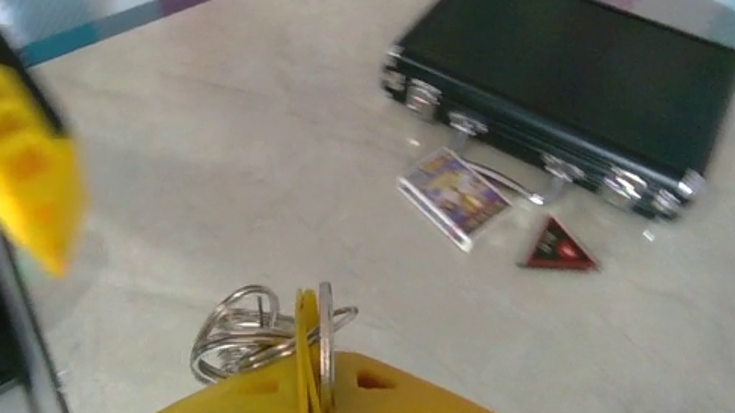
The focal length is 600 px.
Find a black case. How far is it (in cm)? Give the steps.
Pixel: (604, 96)
Endpoints: (409, 33), (716, 142)
Span in the image = sqrt((716 - 409)^2 + (142 - 33)^2) = 326 px
Physical span ≈ 28.5 cm
Depth = focal length * physical span / span in the image = 600 * 28.5 / 326 = 52.5 cm
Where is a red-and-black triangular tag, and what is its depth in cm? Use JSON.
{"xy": [555, 250], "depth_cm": 50.2}
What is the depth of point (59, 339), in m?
0.466
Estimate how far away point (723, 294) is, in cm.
48.0
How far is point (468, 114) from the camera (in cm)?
56.1
